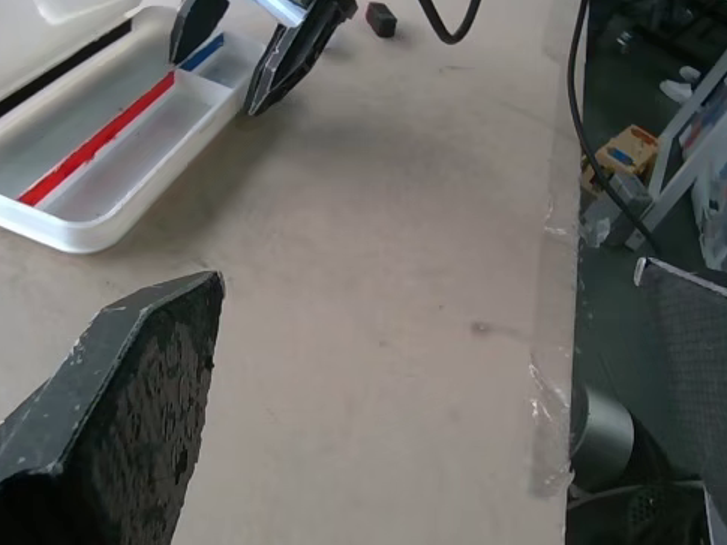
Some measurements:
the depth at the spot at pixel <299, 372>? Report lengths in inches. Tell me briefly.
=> The camera sees the spot at pixel <299, 372> at a depth of 9.1 in.
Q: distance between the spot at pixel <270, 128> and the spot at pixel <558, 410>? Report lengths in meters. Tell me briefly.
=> distance from the spot at pixel <270, 128> to the spot at pixel <558, 410> is roughly 0.212 m
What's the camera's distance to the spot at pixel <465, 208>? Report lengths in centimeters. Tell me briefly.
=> Seen from the camera, the spot at pixel <465, 208> lies at a depth of 33.0 cm.
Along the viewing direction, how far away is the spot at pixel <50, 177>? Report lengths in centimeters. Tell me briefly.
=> The estimated depth of the spot at pixel <50, 177> from the camera is 25.6 cm.
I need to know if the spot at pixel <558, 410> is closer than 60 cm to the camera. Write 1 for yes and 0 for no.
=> 1
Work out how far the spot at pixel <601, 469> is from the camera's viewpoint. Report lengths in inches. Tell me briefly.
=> From where the picture was taken, the spot at pixel <601, 469> is about 15.1 in away.
